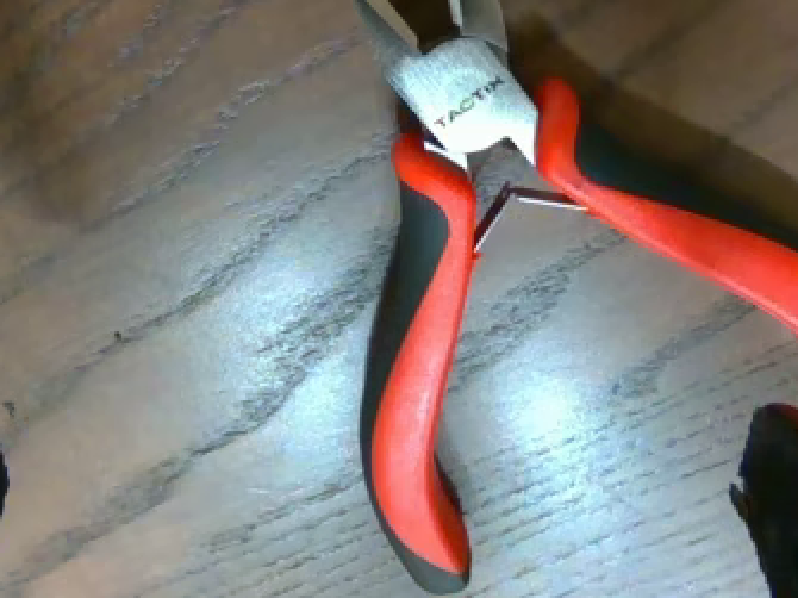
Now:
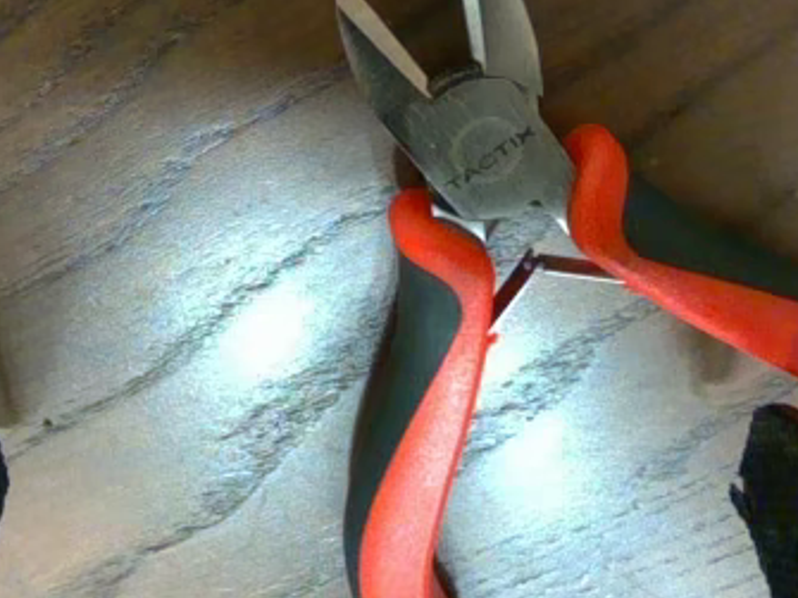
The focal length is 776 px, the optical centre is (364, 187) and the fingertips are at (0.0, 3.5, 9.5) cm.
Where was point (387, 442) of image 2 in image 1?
[390, 352]
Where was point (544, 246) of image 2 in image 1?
[520, 183]
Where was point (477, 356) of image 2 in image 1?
[464, 269]
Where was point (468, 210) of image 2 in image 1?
[451, 145]
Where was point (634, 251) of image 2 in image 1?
[587, 177]
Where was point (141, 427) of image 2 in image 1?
[193, 340]
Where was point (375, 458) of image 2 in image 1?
[383, 364]
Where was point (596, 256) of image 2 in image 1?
[556, 181]
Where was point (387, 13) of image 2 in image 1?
out of view
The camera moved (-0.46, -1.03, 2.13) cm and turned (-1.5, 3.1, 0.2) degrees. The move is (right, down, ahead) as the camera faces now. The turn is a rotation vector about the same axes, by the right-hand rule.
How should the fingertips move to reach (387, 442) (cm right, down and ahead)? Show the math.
Match in image 1: (390, 352)
Lens distortion: small
Without the rotation = (390, 352) rotated by (1.5, -3.1, -0.2) degrees = (349, 331)
Parallax in y = 331 - 442 = -111 px
Pixels from centre = 331 - 187 = 144 px
Depth = (focal length * move down - pixels from centre * move ahead) / parallax = (776 * (-1.03) - 144 * 2.13) / (-111) = (-799.28 - 306.72) / (-111) = -1106 / (-111) = 10.0 cm
Right of the camera = (x - centre x) * depth / focal length = (387 - 364) * 10.0 / 776 = 0.3 cm
Down from the camera = (y - centre y) * depth / focal length = (442 - 187) * 10.0 / 776 = 3.3 cm
From the fingertips = (right, down, depth) - fingertips = (0.3, 3.3, 10.0) - (0.0, 3.5, 9.5) = (0.3, -0.2, 0.5) cm
Between the fingers? maybe
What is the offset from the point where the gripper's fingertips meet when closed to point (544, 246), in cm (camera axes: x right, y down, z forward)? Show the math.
Match in image 1: (520, 183)
Lens distortion: small
Without the rotation = (520, 183) rotated by (1.5, -3.1, -0.2) degrees = (477, 162)
Parallax in y = 162 - 246 = -84 px
Pixels from centre = 162 - 187 = -25 px
Depth = (focal length * move down - pixels from centre * move ahead) / parallax = (776 * (-1.03) - (-25) * 2.13) / (-84) = (-799.28 - (-53.25)) / (-84) = -746.03 / (-84) = 8.9 cm
Right of the camera = (x - centre x) * depth / focal length = (544 - 364) * 8.9 / 776 = 2.1 cm
Down from the camera = (y - centre y) * depth / focal length = (246 - 187) * 8.9 / 776 = 0.7 cm
From the fingertips = (right, down, depth) - fingertips = (2.1, 0.7, 8.9) - (0.0, 3.5, 9.5) = (2.1, -2.8, -0.6) cm
Between the fingers? no
